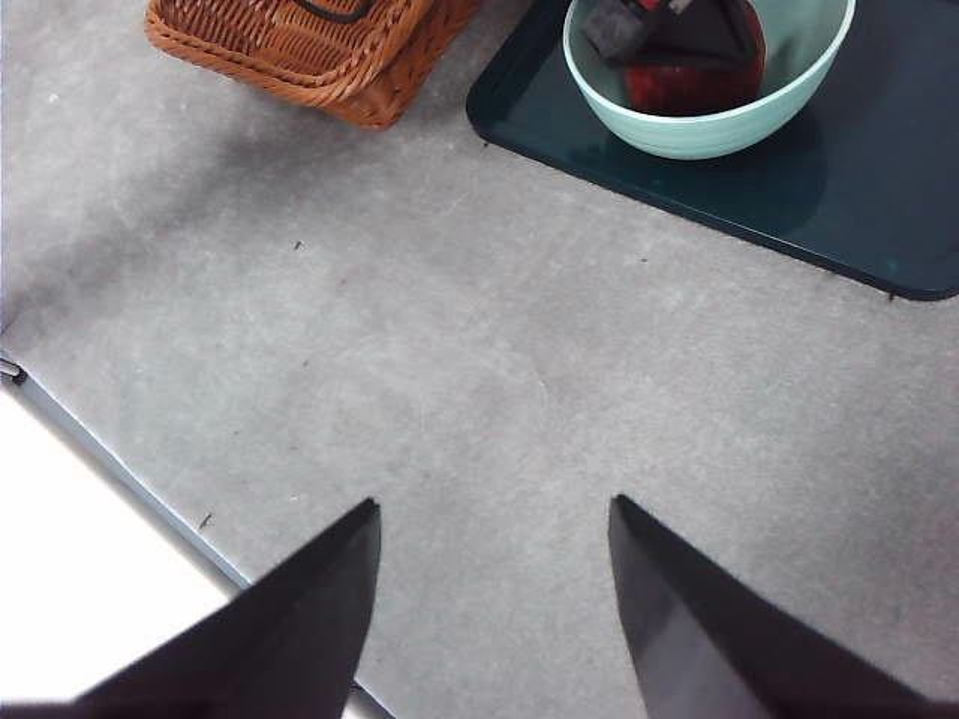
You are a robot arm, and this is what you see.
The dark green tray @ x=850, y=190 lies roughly 26 cm from the fingertips.
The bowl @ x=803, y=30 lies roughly 29 cm from the fingertips.
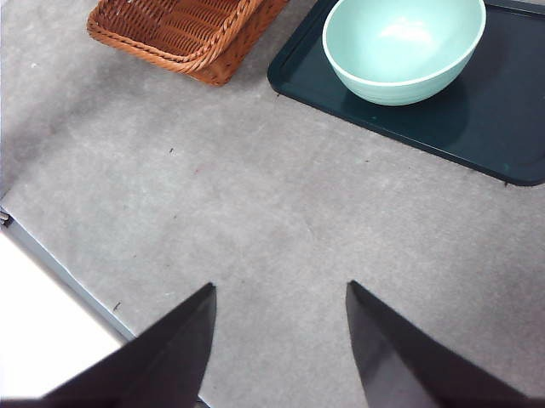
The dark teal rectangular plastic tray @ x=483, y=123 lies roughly 26 cm from the fingertips.
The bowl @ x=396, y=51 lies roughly 30 cm from the fingertips.
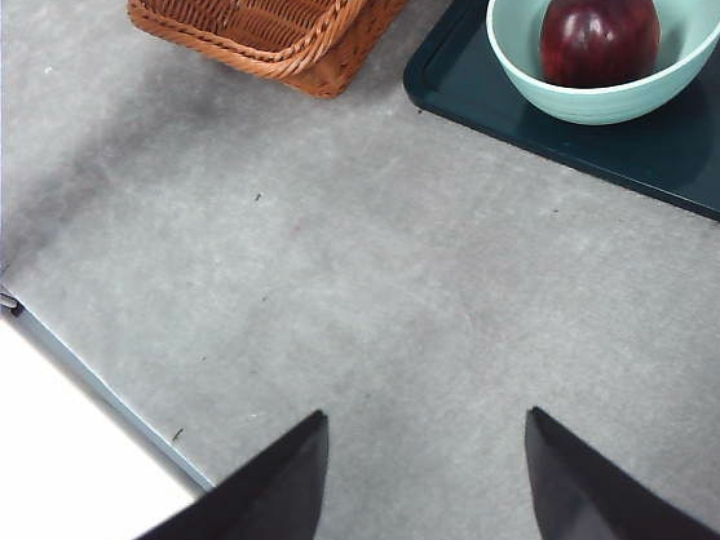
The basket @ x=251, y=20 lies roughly 43 cm from the fingertips.
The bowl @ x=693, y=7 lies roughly 29 cm from the fingertips.
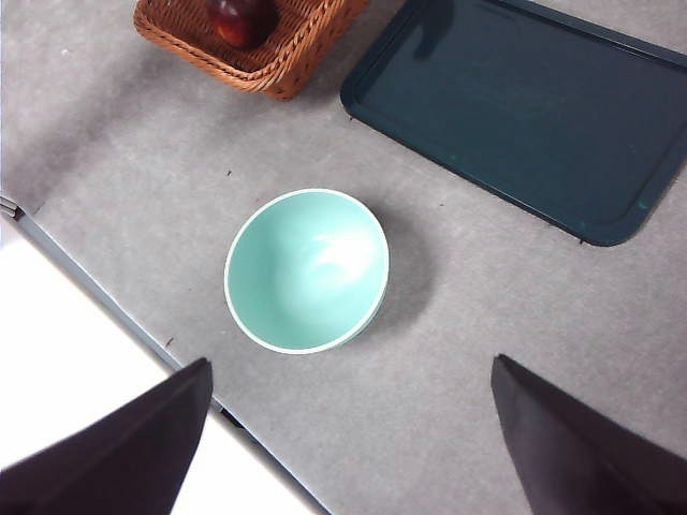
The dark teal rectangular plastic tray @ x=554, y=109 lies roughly 33 cm from the fingertips.
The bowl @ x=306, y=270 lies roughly 27 cm from the fingertips.
